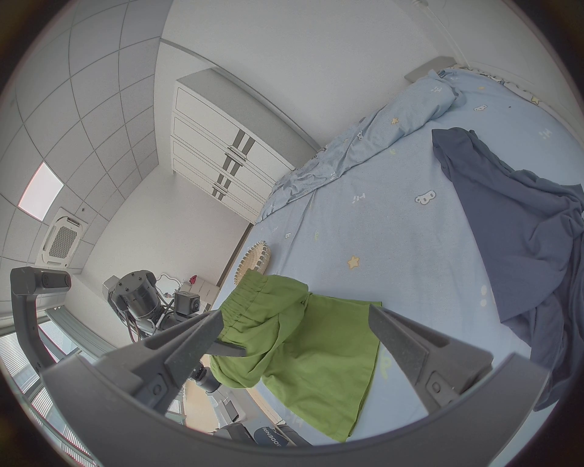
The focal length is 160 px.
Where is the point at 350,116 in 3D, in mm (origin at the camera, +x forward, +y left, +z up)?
(1271, -589, 1152)

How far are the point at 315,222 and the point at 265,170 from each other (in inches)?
48.23

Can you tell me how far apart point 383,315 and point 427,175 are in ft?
1.42

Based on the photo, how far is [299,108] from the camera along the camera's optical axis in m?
1.37

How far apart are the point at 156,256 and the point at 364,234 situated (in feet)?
13.12

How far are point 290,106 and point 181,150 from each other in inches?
60.37

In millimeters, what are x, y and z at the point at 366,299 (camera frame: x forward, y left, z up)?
(295, -157, -137)

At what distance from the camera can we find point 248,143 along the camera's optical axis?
4.528ft

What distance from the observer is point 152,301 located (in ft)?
0.60

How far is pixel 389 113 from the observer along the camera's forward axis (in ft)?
1.61

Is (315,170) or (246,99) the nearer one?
(315,170)

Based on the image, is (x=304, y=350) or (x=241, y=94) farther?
(x=241, y=94)

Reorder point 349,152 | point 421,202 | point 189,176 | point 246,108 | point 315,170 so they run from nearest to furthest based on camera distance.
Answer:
point 421,202
point 349,152
point 315,170
point 246,108
point 189,176

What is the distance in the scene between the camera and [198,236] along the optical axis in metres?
3.40

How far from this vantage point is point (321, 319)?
13.26 inches

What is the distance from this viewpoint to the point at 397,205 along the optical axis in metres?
0.36

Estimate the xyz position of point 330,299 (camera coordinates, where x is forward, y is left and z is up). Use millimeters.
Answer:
(349, -93, -153)

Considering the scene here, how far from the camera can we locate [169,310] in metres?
0.21

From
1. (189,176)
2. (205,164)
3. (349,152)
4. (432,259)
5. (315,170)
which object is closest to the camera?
(432,259)

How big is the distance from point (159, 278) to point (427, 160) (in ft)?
13.85

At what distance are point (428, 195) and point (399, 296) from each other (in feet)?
0.80

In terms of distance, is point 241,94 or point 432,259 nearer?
point 432,259

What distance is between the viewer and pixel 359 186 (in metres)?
0.53
